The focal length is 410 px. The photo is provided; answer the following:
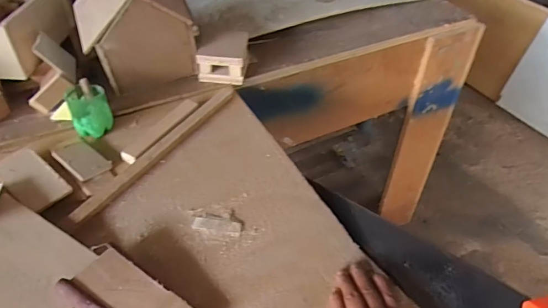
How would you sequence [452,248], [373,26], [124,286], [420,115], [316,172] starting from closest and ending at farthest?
[124,286], [373,26], [420,115], [452,248], [316,172]

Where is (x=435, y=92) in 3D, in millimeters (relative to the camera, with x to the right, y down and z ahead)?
(420, -160, 1072)

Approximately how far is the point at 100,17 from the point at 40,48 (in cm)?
9.9

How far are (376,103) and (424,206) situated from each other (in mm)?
679

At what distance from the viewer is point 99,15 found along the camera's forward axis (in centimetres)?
62.9

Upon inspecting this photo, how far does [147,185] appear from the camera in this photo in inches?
23.02

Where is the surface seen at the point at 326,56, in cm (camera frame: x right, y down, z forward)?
(10.6, -19.8, 83.6)

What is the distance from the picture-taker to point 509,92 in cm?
194.2

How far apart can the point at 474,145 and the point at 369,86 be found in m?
1.092

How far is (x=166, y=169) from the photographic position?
0.607m

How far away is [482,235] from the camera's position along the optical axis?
1470 millimetres

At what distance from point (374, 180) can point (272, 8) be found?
90.7 cm

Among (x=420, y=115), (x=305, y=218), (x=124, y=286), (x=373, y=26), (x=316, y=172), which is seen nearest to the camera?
(x=124, y=286)

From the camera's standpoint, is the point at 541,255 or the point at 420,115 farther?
the point at 541,255

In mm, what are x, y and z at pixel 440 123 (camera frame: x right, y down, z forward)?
(472, -87, 1171)

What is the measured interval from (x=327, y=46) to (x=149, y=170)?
1.520 ft

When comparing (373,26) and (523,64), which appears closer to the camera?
(373,26)

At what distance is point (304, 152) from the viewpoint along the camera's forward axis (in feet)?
5.835

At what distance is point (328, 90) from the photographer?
0.889m

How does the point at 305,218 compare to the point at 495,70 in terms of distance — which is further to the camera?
the point at 495,70

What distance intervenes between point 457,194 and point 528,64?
2.436 feet

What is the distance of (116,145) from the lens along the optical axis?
621 millimetres

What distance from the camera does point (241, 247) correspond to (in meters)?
0.522
